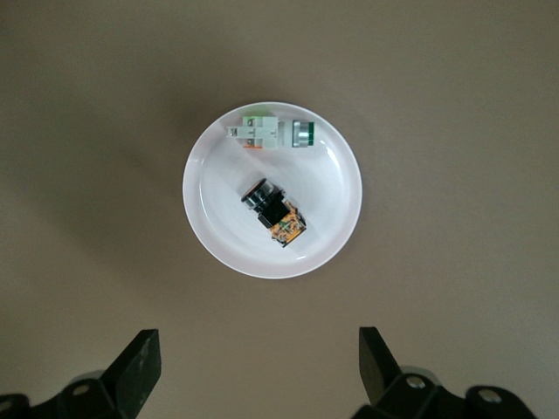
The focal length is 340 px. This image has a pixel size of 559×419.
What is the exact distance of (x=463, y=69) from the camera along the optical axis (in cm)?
32.0

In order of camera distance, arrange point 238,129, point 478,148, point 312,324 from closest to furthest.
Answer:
1. point 238,129
2. point 478,148
3. point 312,324

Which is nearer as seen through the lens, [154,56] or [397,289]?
[154,56]

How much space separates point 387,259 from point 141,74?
0.326 metres

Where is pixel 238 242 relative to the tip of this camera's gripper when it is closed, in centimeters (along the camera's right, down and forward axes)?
(-3.8, -2.5, 21.5)

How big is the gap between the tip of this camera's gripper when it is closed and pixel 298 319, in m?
0.246

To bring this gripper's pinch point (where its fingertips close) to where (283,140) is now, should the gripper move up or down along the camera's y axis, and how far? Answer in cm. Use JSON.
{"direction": "up", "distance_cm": 12.7}

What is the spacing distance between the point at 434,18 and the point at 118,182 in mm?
362

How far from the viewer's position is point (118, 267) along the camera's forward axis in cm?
40.1

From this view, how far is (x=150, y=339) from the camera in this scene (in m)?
0.139

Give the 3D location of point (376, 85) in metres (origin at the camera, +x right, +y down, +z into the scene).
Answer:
(0.093, -0.123, 0.330)

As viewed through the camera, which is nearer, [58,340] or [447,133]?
[447,133]

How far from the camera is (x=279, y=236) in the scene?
34.6 centimetres

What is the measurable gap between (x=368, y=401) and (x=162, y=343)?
26.7 centimetres

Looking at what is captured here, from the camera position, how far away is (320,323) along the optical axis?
0.397 metres

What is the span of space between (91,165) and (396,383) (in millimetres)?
380

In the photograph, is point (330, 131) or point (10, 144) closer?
point (330, 131)

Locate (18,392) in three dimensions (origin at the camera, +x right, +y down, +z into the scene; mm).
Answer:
(-359, 248, 460)

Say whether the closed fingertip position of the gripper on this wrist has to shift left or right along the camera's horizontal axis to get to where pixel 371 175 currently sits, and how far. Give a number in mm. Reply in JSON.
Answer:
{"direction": "right", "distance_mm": 104}

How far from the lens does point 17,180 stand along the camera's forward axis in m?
0.384

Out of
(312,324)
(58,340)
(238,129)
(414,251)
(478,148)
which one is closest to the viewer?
(238,129)

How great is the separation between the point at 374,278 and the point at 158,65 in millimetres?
323

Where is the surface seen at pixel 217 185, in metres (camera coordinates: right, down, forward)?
(-0.069, -0.027, 0.363)

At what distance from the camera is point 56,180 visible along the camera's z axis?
1.248 ft

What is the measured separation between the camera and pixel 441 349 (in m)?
0.393

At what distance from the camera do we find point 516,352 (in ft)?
1.266

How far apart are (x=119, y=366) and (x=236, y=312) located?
29.3 cm
